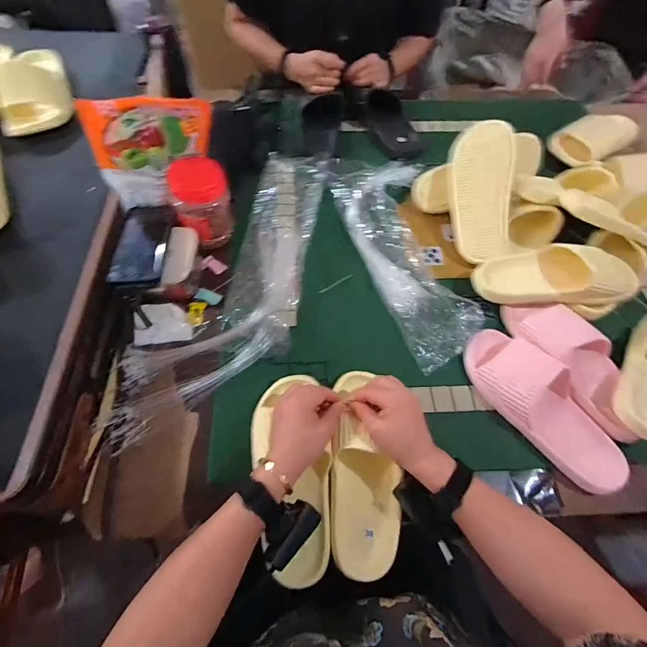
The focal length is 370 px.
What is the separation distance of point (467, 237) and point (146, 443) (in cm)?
62.4

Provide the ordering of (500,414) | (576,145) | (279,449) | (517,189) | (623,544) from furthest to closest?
1. (623,544)
2. (576,145)
3. (517,189)
4. (500,414)
5. (279,449)

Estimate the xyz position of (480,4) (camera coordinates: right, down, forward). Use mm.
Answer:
(865, -1755, 2012)

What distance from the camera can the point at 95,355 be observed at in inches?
20.47

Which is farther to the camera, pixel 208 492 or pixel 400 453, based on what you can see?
pixel 208 492

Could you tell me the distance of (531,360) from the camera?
0.539 metres

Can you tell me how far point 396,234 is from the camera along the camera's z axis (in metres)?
0.666

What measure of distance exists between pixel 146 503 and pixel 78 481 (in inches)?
3.58

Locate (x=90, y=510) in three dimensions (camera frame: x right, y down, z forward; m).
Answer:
(-0.299, 0.240, 0.470)

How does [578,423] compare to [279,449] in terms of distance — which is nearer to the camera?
[279,449]

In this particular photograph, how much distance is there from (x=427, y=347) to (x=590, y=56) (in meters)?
1.086

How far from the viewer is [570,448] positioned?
497mm

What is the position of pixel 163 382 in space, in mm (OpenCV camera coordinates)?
(-241, 88, 552)

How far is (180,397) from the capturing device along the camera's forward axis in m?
0.544

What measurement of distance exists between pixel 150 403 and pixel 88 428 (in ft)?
0.259

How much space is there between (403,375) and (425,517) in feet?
0.677

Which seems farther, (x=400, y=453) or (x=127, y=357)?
(x=127, y=357)

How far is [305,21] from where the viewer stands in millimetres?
871

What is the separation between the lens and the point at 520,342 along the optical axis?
1.835 ft

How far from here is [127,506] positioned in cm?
47.2

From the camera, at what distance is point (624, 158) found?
2.618ft

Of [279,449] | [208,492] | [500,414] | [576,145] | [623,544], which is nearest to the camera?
[279,449]

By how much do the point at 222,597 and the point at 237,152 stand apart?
79.2 cm
